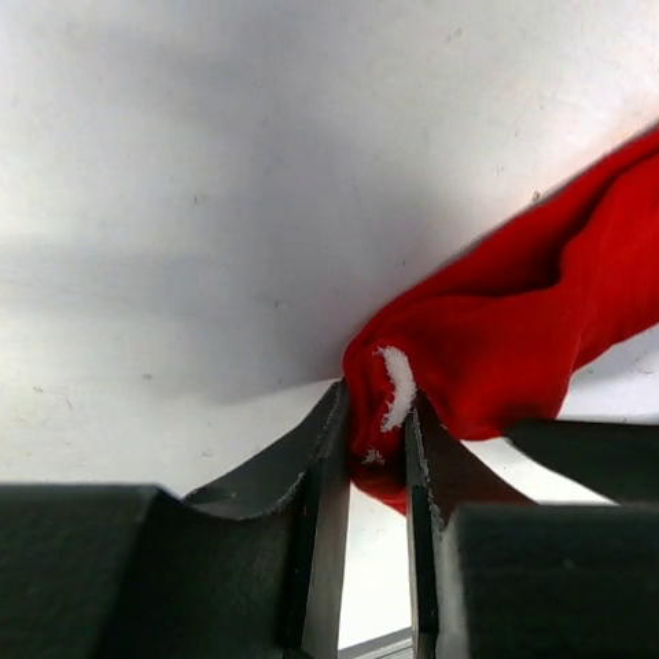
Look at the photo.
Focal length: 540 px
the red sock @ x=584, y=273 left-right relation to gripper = Right.
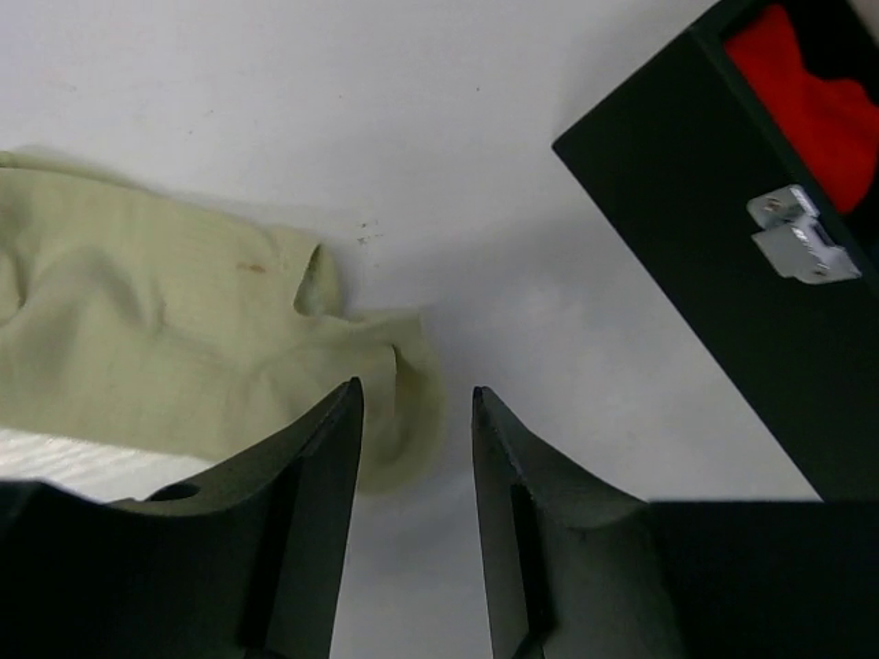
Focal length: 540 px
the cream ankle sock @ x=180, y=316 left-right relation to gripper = Left.
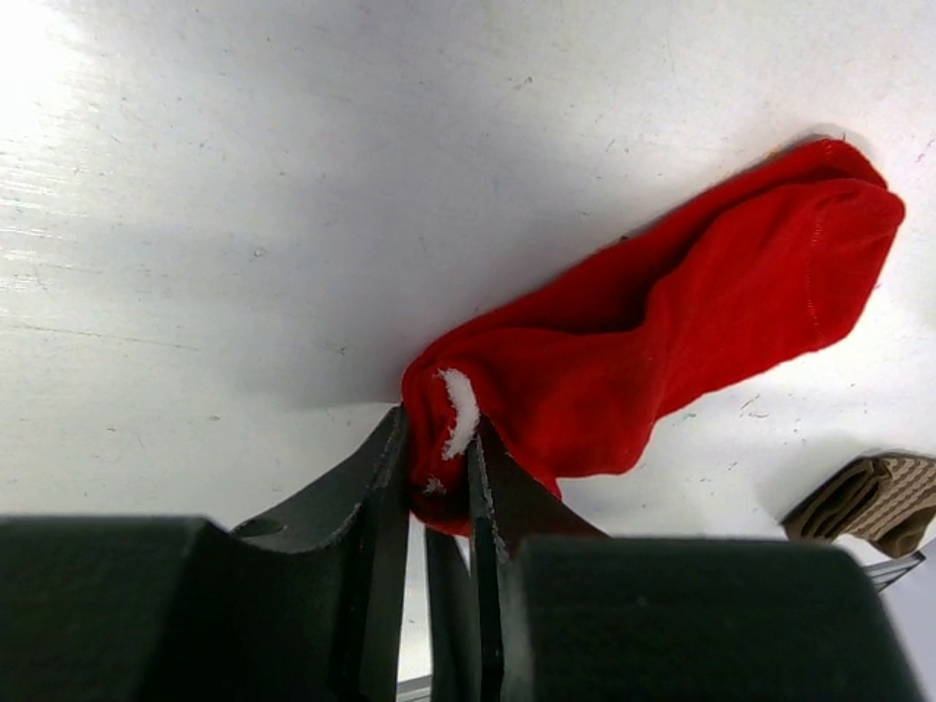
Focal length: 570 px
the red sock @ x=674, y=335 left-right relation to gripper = Right.
